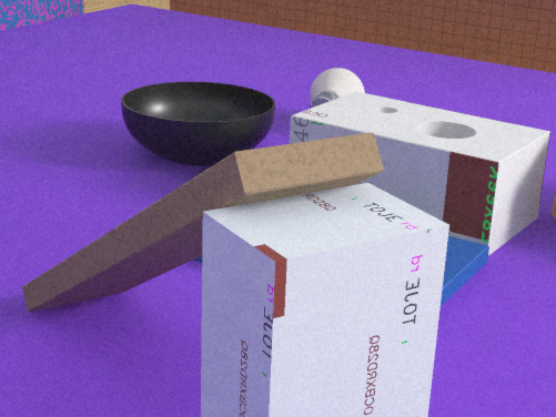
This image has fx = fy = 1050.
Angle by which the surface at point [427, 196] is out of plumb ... 0°
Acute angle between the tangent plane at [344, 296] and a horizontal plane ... 90°
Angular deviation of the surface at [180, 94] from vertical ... 9°
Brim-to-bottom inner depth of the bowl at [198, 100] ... 2.8 cm
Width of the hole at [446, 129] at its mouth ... 2.9 cm
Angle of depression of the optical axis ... 21°
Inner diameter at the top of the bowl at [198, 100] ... 8.3 cm
